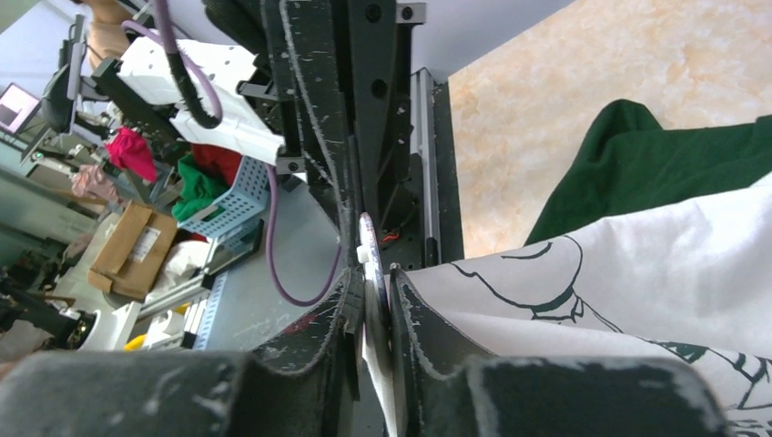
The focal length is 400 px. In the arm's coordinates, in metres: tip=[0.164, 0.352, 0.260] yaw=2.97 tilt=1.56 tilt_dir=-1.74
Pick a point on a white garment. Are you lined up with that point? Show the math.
White garment: at (647, 286)
Where the gripper would land if lowered vertically: (570, 412)
Gap right in the picture ≈ 0.086 m
Gap up in the picture ≈ 0.056 m
Picture right, in the arm's axes = (cos(yaw), sin(yaw)) = (cos(2.97), sin(2.97)) = (-0.985, 0.171)
Picture up, in the arm's axes = (-sin(yaw), cos(yaw)) = (-0.171, -0.985)
Move = gap right × picture right + gap up × picture up = 0.086 × (-0.985, 0.171) + 0.056 × (-0.171, -0.985) = (-0.094, -0.040) m
Goal = tip + move = (0.164, 0.352) + (-0.094, -0.040) = (0.070, 0.312) m
Length of the move = √((-0.094)² + (-0.040)²) = 0.102 m
Lined up (within 0.02 m)? 0.102 ≥ 0.02, so no
